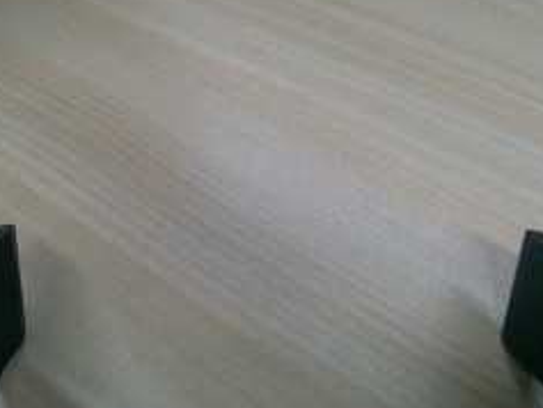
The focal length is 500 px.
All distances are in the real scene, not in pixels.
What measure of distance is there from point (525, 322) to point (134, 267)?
0.07 metres

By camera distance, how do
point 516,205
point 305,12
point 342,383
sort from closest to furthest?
point 342,383 < point 516,205 < point 305,12

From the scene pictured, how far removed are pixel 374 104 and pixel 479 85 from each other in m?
0.03

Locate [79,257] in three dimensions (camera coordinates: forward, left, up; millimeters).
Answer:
(101, 41, -11)

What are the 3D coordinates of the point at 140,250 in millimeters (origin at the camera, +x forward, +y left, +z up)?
(104, 28, -10)

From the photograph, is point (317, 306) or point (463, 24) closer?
point (317, 306)

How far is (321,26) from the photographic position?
0.451ft

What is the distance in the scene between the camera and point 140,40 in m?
0.13

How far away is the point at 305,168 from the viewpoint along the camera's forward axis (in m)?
0.12

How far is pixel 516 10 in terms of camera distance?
0.482ft

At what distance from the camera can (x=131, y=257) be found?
0.10m

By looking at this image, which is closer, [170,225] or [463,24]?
[170,225]

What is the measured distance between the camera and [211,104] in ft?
0.40

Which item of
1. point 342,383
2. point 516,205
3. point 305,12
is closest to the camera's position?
point 342,383

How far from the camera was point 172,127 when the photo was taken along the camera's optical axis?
0.388 feet

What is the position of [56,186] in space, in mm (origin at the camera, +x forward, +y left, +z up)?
(108, 49, 4)

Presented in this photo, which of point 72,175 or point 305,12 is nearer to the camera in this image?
point 72,175

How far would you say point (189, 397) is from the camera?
0.09 metres

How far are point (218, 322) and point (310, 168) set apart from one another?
0.04 meters

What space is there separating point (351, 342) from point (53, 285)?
6.1cm

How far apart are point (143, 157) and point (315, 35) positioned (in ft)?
0.19

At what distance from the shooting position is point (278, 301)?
0.10m

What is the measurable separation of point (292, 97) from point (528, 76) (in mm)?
62
